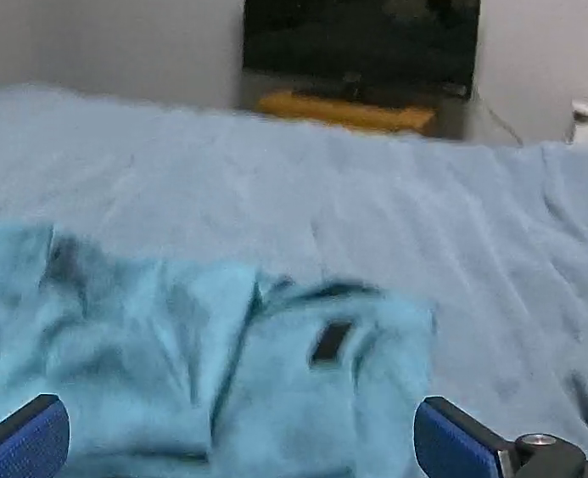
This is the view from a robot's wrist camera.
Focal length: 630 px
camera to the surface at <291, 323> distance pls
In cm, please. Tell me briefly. The depth of the surface at <291, 323> is 56.0cm.
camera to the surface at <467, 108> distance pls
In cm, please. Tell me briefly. The depth of the surface at <467, 108> is 212.1cm.
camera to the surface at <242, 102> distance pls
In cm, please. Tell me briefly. The depth of the surface at <242, 102> is 237.2cm.
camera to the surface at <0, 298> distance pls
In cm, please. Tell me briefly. The depth of the surface at <0, 298> is 56.0cm.
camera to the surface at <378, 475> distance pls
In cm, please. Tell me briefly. The depth of the surface at <378, 475> is 39.8cm.
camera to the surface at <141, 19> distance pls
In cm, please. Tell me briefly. The depth of the surface at <141, 19> is 239.4cm.
